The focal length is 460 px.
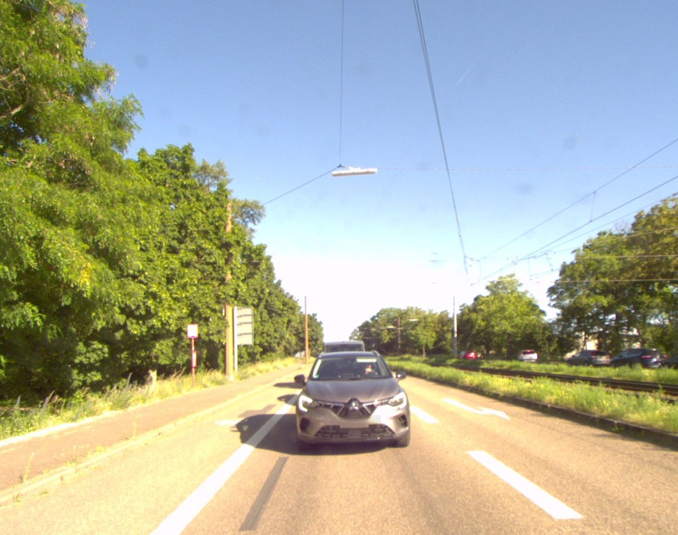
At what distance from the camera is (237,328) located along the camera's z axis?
1242 inches

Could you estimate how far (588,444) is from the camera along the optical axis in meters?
7.38

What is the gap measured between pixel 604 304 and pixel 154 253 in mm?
47822

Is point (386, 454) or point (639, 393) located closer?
point (386, 454)

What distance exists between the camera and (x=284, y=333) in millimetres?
48445

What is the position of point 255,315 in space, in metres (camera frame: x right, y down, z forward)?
(-6.63, 3.89, 36.39)

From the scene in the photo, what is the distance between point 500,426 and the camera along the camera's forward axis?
9382 millimetres

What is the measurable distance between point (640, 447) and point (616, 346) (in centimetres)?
4570

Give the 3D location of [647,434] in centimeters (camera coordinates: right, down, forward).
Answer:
(511, 275, 725)

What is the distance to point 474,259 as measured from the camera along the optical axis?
29.4 meters

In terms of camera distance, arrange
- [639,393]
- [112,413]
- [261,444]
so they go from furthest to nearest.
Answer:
[639,393] → [112,413] → [261,444]

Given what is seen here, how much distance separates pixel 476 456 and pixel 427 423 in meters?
3.43

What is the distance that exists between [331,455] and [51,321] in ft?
26.4

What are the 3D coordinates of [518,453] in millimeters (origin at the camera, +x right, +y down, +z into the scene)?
(2876, 2954, 6929)

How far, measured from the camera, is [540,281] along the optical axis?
29.1m

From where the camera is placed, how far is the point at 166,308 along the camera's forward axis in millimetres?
14626

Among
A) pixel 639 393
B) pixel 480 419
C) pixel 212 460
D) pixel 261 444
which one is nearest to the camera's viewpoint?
pixel 212 460

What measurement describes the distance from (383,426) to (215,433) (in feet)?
16.2

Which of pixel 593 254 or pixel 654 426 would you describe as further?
pixel 593 254

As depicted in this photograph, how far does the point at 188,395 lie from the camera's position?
18687 millimetres

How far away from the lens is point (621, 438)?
7.60 metres

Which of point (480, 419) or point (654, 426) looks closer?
point (654, 426)

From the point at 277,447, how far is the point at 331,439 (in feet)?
5.81
